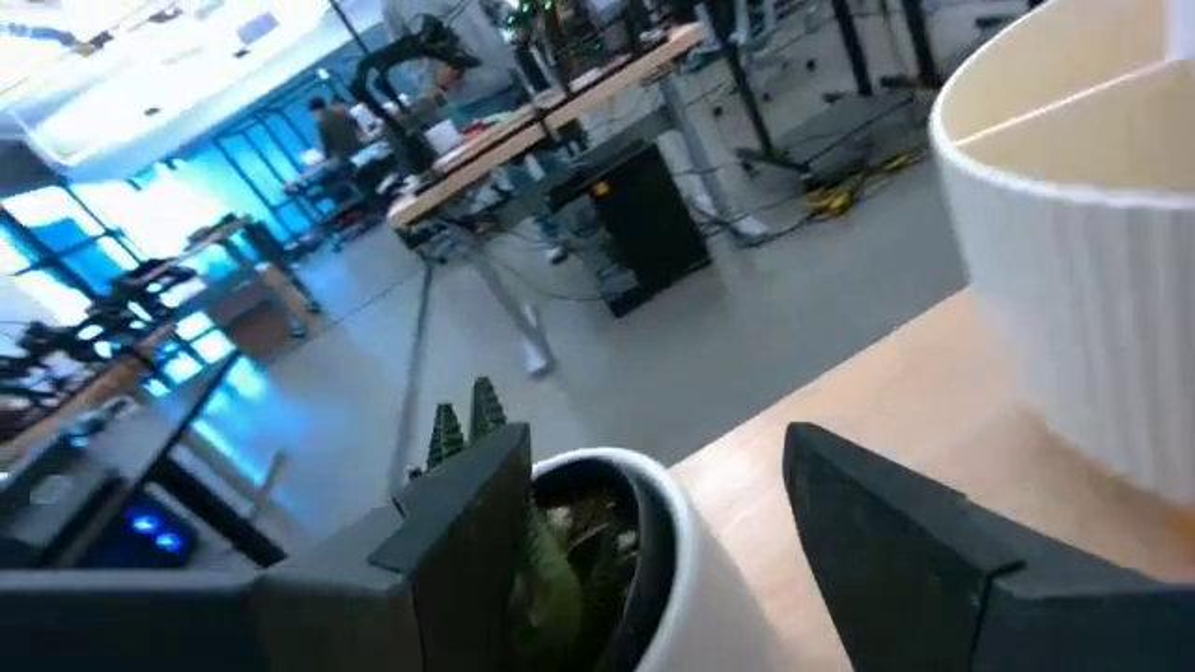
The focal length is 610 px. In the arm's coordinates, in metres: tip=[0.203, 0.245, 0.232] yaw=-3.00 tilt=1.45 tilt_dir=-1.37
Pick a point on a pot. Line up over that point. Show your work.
Pot: at (716, 635)
Spot straight below the gripper: (694, 514)
Gap right in the image: about -0.003 m
Gap up in the image: about -0.018 m
Image right, in the arm's axes = (cos(yaw), sin(yaw)) = (cos(-3.00), sin(-3.00)) = (-0.990, -0.141)
Image up, in the arm's axes = (-sin(yaw), cos(yaw)) = (0.141, -0.990)
Move = gap right * image right + gap up * image up = -0.003 * (-0.990, -0.141) + (-0.018) * (0.141, -0.990) = (0.000, 0.018) m
Goal = tip + move = (0.203, 0.245) + (0.000, 0.018) = (0.203, 0.263) m
Length of the move = sqrt(0.000^2 + 0.018^2) = 0.018 m
Lined up to begin with (within 0.02 m)? 0.018 < 0.02, so yes
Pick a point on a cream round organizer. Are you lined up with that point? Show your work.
Cream round organizer: at (1110, 45)
Spot straight below the gripper: (694, 514)
Gap right in the image: about 0.135 m
Gap up in the image: about 0.085 m
Image right, in the arm's axes = (cos(yaw), sin(yaw)) = (cos(-3.00), sin(-3.00)) = (-0.990, -0.141)
Image up, in the arm's axes = (-sin(yaw), cos(yaw)) = (0.141, -0.990)
Move = gap right * image right + gap up * image up = 0.135 * (-0.990, -0.141) + 0.085 * (0.141, -0.990) = (-0.122, -0.103) m
Goal = tip + move = (0.203, 0.245) + (-0.122, -0.103) = (0.081, 0.142) m
Length of the move = sqrt((-0.122)^2 + (-0.103)^2) = 0.160 m
Lined up (within 0.02 m)? 0.160 >= 0.02, so no
